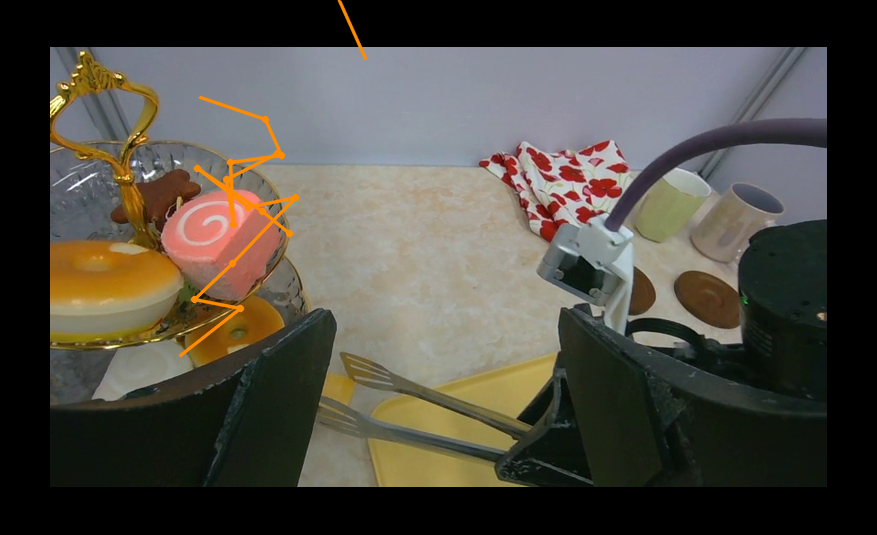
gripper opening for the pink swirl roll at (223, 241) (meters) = 0.06
